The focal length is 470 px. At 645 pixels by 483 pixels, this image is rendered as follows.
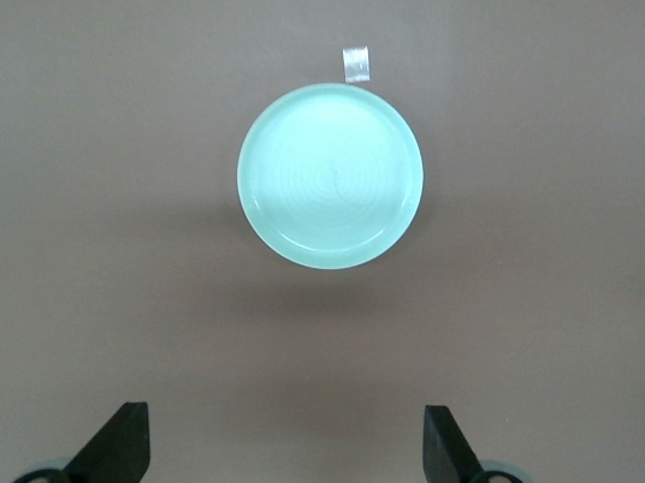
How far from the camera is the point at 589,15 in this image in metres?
0.441

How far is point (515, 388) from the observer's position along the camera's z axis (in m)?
0.555

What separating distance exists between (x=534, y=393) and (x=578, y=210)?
0.735 ft

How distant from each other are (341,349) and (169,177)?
268mm

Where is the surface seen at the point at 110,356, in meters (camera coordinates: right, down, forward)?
(-0.246, 0.133, 0.536)

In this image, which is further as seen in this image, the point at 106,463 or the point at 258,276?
the point at 258,276

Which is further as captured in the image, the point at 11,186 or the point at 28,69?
the point at 11,186

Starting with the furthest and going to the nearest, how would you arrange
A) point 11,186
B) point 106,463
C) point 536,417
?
point 536,417 > point 11,186 > point 106,463

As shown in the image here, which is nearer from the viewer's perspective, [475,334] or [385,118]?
[385,118]

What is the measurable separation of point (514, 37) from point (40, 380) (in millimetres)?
638

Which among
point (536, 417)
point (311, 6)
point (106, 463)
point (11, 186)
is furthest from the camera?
point (536, 417)

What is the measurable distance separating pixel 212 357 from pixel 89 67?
1.089ft

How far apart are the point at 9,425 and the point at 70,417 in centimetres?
7.7

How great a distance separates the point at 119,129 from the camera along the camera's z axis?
0.465 metres

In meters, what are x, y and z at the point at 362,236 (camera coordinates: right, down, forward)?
(0.042, -0.006, 0.491)

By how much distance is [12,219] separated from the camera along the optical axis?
489mm

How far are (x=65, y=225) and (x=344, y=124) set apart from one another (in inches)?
12.33

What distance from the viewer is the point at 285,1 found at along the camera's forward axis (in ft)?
1.425

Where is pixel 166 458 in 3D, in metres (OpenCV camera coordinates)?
(-0.194, 0.271, 0.576)

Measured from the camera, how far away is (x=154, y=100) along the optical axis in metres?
0.457

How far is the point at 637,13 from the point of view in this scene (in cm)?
44.1

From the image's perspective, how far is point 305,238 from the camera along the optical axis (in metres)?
0.491

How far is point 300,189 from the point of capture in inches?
18.86
